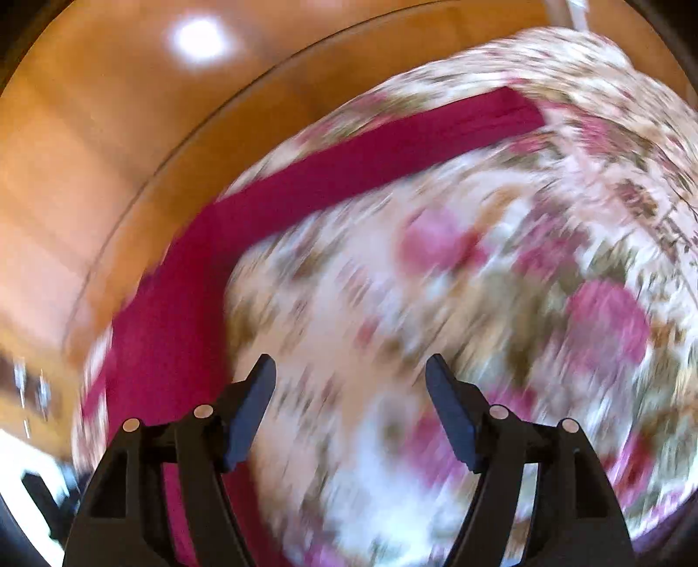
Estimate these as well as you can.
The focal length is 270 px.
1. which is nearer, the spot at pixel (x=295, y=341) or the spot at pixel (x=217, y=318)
the spot at pixel (x=295, y=341)
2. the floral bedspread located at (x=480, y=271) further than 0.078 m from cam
yes
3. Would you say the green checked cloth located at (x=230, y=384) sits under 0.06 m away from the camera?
can't see any green checked cloth
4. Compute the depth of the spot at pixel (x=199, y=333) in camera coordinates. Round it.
about 0.25 m
